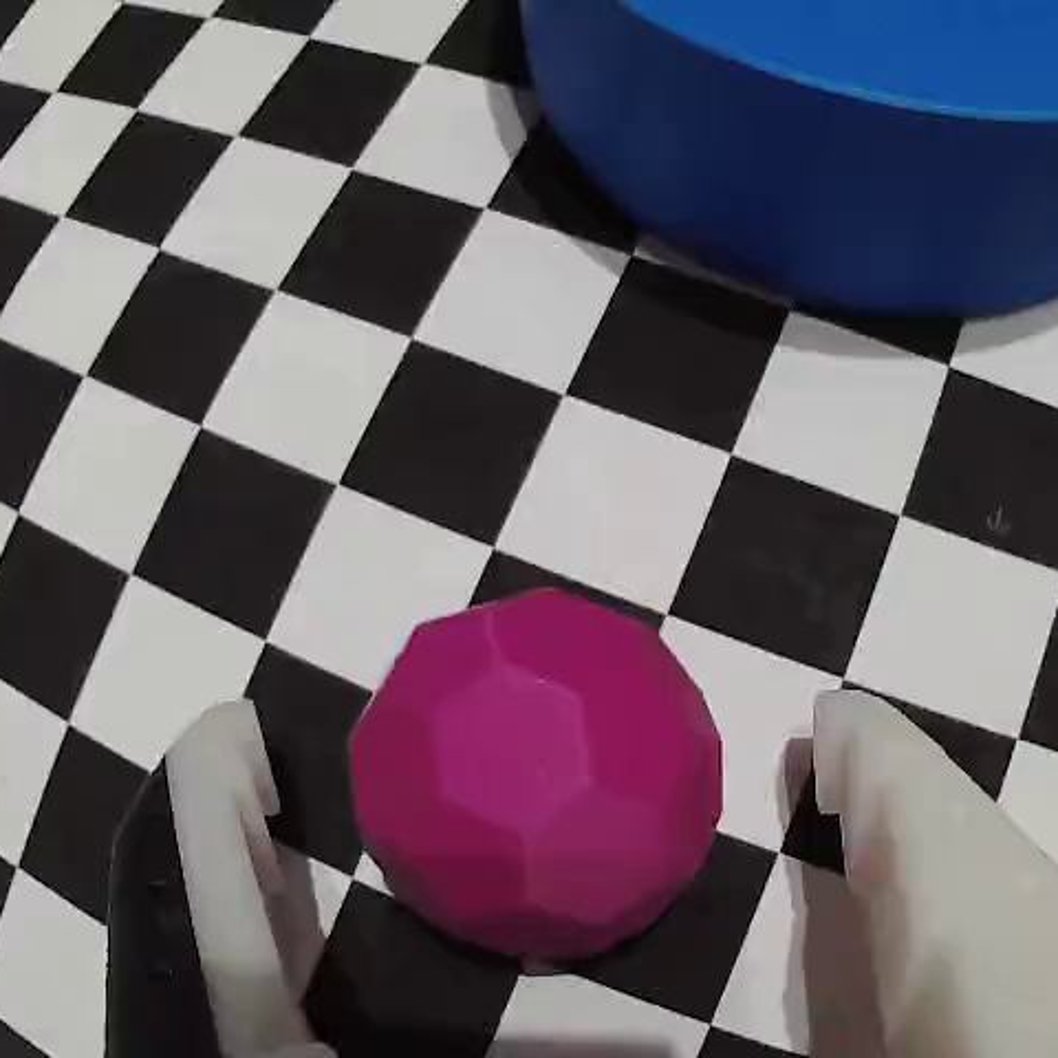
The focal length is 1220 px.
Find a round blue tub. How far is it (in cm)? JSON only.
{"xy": [880, 155], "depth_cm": 11.3}
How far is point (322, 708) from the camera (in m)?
0.12
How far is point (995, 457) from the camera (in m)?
0.14
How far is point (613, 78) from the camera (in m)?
0.12
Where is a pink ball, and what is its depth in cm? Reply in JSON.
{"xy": [538, 748], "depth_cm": 9.3}
